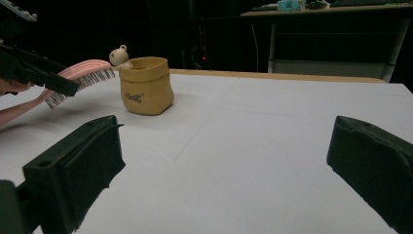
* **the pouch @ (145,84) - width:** 76 millimetres
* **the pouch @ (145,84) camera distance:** 311 millimetres
